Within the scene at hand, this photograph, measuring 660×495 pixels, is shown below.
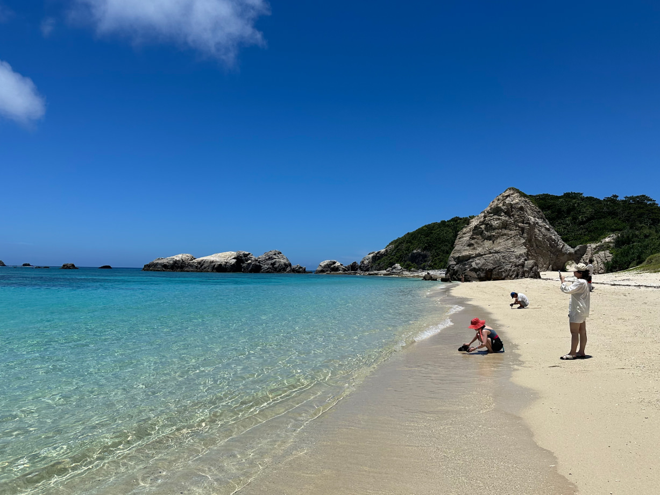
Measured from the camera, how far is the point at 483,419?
188 inches

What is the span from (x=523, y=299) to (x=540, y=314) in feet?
7.22

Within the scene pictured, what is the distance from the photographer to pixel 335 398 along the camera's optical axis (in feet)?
20.0

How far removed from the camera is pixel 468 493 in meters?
3.14

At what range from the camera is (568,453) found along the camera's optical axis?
144 inches

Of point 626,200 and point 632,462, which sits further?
point 626,200

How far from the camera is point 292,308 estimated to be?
19257mm

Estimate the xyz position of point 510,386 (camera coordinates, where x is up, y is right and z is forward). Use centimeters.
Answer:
(-228, 297, 613)

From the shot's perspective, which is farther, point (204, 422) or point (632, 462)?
point (204, 422)

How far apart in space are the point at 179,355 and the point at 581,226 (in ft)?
272

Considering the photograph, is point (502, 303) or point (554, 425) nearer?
point (554, 425)

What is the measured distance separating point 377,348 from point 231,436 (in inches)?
218

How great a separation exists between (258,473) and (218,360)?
16.3 ft

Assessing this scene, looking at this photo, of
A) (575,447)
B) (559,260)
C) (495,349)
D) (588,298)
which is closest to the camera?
(575,447)

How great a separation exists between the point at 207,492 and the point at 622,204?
3757 inches

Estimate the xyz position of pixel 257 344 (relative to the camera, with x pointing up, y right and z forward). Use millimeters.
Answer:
(-2579, -1896, 10120)

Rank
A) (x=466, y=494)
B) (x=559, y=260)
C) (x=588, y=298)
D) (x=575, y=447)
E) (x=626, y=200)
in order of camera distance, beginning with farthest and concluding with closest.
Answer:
(x=626, y=200) > (x=559, y=260) > (x=588, y=298) > (x=575, y=447) > (x=466, y=494)

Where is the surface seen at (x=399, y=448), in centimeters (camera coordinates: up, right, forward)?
(-220, 76, 412)

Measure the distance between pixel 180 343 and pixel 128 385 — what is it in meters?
3.50

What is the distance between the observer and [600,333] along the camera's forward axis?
31.6 ft

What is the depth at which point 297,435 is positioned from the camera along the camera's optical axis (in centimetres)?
474

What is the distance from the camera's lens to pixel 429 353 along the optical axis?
29.6 ft

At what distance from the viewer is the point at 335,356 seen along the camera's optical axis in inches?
347
